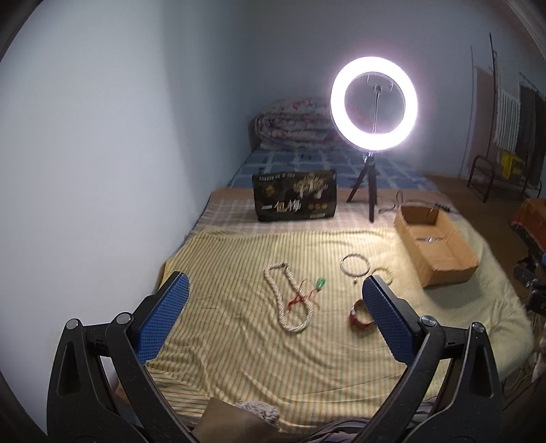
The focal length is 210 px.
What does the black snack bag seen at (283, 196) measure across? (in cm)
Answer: approximately 14.0 cm
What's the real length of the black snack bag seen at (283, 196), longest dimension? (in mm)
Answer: approximately 235 mm
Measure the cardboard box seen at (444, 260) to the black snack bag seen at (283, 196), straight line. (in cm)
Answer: approximately 49.0 cm
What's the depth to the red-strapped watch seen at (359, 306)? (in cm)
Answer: approximately 35.8 cm
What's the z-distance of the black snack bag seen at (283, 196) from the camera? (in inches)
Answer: approximately 23.3 in
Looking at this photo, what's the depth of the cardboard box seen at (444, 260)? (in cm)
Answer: approximately 40.5 cm
